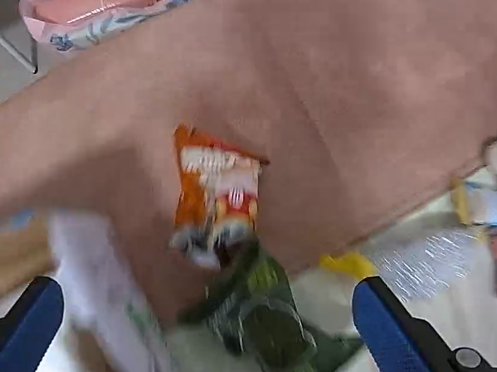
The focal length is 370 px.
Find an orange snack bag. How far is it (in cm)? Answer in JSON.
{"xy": [218, 174], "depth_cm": 25.1}
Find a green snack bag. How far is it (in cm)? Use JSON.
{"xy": [251, 309], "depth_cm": 25.4}
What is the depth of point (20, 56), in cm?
102.1
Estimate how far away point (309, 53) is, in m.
0.298
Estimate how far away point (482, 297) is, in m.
0.265
